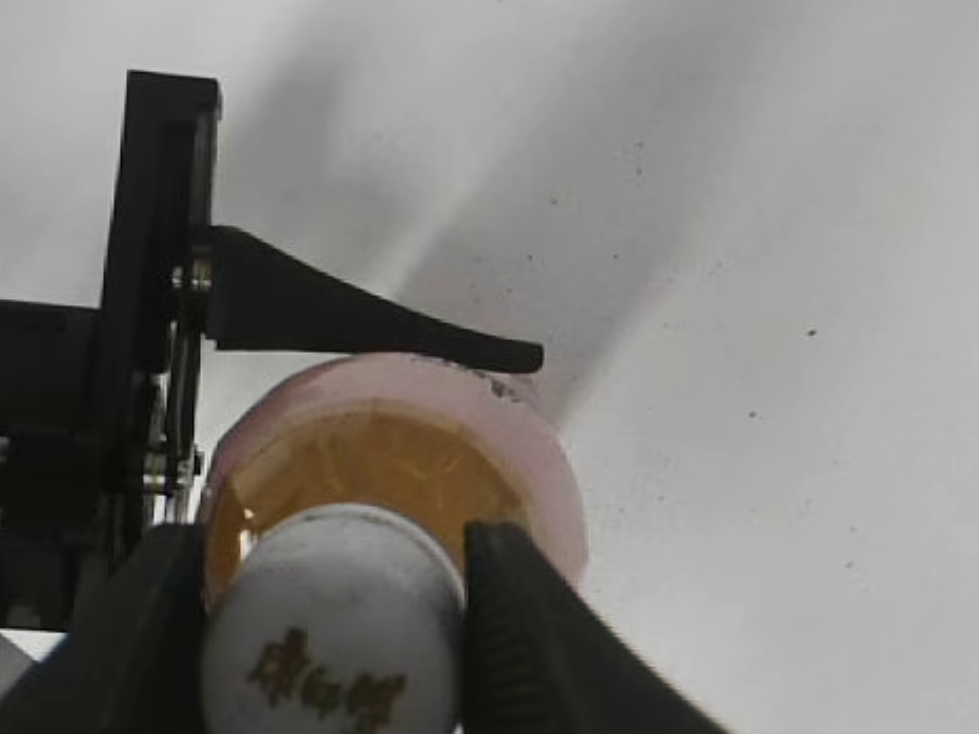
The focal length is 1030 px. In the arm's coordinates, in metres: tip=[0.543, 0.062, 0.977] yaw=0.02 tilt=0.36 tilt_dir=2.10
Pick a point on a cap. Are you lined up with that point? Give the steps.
Cap: at (328, 686)
Where the gripper would land: (339, 603)
Offset right in the image ~ 0.001 m
Offset up in the image ~ -0.005 m
Image right, in the arm's axes = (cos(yaw), sin(yaw)) = (cos(0.02), sin(0.02)) = (1.000, 0.020)
Image up, in the arm's axes = (-sin(yaw), cos(yaw)) = (-0.020, 1.000)
Move = offset right * image right + offset up * image up = 0.001 * (1.000, 0.020) + (-0.005) * (-0.020, 1.000) = (0.001, -0.005) m
Goal = tip + move = (0.543, 0.062) + (0.001, -0.005) = (0.544, 0.057) m
Length of the move = sqrt(0.001**2 + (-0.005)**2) = 0.005 m
Lined up (within 0.02 m)? 0.005 < 0.02, so yes
